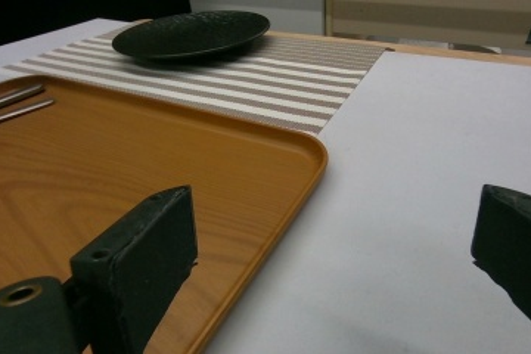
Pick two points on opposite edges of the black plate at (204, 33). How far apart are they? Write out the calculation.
Physical span: about 20.2 cm
Edge pixels: (112, 46), (269, 24)
Span in pixels = sqrt((269 - 112)^2 + (46 - 24)^2) = 159 px
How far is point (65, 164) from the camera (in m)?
0.23
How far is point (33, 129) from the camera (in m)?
0.28
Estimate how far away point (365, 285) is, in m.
0.15
